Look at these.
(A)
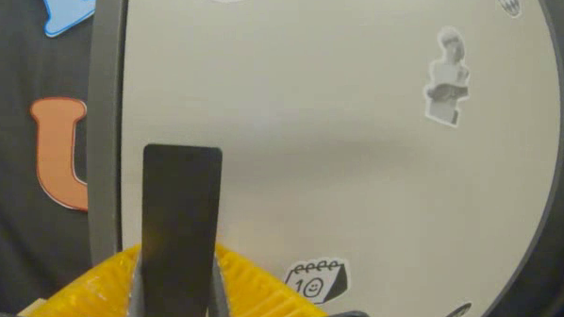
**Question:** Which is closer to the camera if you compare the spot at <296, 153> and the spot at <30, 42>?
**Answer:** The spot at <296, 153>, it seems.

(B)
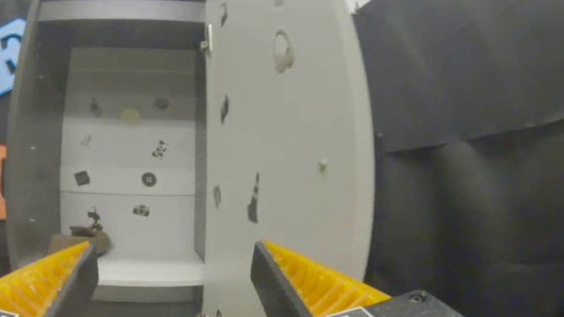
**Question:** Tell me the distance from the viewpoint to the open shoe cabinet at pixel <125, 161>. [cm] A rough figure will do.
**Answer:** About 72 cm.

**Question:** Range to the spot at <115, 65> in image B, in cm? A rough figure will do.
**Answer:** Looks like 73 cm.

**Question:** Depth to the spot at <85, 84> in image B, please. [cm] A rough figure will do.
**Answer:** 69 cm, roughly.

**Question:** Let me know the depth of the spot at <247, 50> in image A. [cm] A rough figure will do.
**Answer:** It's roughly 14 cm from the lens.

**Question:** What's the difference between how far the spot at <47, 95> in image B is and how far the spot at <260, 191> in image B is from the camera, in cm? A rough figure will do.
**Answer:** The spot at <47, 95> in image B sits 20 cm further back.

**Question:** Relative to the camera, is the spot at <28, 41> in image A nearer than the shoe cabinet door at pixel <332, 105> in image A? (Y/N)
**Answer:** N

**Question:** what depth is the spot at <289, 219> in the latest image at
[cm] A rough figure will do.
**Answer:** That's 26 cm.

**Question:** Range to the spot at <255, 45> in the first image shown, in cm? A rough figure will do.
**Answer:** I'd say 14 cm.

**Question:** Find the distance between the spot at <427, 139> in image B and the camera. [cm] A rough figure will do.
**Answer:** It's roughly 104 cm from the lens.

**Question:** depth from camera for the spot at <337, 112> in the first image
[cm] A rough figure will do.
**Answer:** It's roughly 15 cm from the lens.

